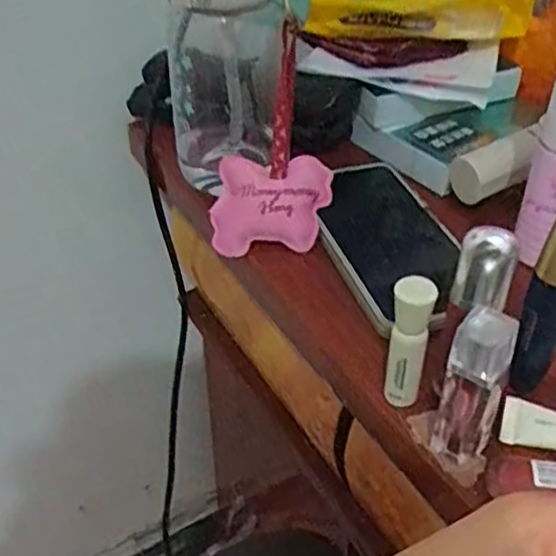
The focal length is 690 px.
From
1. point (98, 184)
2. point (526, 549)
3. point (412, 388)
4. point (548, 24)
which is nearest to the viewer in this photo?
point (526, 549)

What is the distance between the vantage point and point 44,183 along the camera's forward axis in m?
0.68

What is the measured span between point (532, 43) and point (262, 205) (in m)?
0.31

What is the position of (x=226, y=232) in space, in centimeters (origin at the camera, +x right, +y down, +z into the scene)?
(-3.3, -2.9, 44.5)

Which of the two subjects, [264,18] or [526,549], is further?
[264,18]

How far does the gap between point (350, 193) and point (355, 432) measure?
7.12 inches

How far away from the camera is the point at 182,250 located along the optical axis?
0.64 m

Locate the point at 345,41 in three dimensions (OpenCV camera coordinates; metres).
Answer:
(0.054, -0.187, 0.552)

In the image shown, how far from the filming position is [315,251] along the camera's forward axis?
443mm

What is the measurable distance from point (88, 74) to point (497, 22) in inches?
12.49

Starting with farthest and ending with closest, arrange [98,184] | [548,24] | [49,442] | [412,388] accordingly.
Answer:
[49,442]
[98,184]
[548,24]
[412,388]

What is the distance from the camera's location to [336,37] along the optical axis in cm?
55.4

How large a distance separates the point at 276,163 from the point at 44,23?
0.16 meters

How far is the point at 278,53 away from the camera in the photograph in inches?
17.51

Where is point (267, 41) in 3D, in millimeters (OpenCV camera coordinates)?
(-6, -146, 432)

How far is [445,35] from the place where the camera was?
54.1cm

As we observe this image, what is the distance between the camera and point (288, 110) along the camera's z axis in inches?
17.64

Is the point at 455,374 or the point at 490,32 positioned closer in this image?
the point at 455,374

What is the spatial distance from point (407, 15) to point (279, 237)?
0.23 metres

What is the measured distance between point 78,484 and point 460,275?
2.262 feet

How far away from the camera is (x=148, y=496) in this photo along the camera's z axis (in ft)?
2.97

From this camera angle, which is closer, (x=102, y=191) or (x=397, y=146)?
(x=397, y=146)

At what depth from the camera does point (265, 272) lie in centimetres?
44.8
